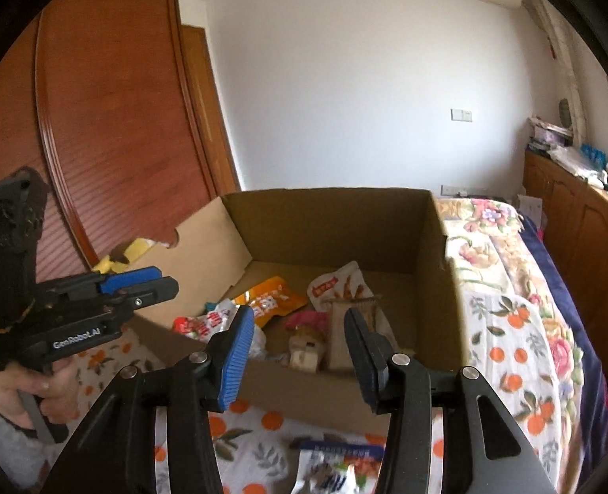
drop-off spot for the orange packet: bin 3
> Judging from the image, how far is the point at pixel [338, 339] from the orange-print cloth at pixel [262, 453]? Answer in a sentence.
The distance from the point at pixel [338, 339] to the orange-print cloth at pixel [262, 453] is 12.9 centimeters.
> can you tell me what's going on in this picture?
a gripper is held in front of an open cardboard box with packaged items inside, sitting on a fruit-print cloth in a room, while a hand holds another gripper on the left.
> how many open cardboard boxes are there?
just one
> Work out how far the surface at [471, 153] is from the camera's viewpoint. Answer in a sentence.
Along the camera's viewing axis, the surface at [471, 153] is 141.8 centimeters out.
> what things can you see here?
there's a cardboard box, some packets, two grippers, a hand, patterned fabric, wooden doors and a wooden cabinet.
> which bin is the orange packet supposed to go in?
it should go in bin 3.
